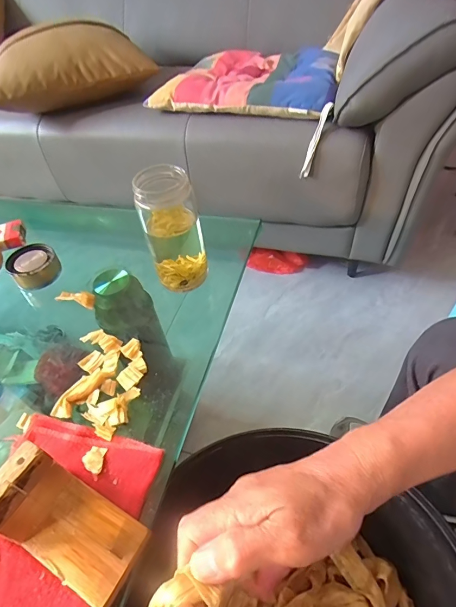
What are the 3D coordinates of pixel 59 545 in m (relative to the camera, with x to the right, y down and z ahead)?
(-0.135, 0.195, 0.301)

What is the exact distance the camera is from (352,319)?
991mm

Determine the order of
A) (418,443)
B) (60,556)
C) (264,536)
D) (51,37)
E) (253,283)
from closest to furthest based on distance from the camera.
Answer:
(264,536), (418,443), (60,556), (51,37), (253,283)

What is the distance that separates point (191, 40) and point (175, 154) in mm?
586

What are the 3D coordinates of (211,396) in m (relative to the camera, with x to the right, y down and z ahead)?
(-0.036, 0.211, 0.847)

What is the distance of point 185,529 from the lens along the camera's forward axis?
0.243 m

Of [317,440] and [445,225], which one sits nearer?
[317,440]

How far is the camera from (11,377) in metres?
0.728

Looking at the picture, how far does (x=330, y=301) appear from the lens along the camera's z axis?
1.025 metres

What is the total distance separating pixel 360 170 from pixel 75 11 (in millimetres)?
1143

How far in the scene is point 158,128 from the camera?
0.875 meters

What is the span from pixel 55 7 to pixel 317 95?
1.084m

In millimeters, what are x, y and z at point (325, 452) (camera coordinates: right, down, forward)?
(69, 107, 266)

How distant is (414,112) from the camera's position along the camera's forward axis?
78.5 centimetres

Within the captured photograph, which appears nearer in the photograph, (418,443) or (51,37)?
(418,443)

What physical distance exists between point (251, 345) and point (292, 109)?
1.793 ft

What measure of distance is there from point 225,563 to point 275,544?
0.101 ft

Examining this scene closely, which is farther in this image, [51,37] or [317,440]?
[51,37]

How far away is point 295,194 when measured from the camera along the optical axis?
859mm

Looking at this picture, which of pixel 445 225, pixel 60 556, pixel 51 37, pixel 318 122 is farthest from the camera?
pixel 445 225

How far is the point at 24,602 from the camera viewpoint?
29.1 centimetres

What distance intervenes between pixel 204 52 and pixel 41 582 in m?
1.377

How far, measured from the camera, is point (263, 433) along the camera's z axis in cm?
40.6
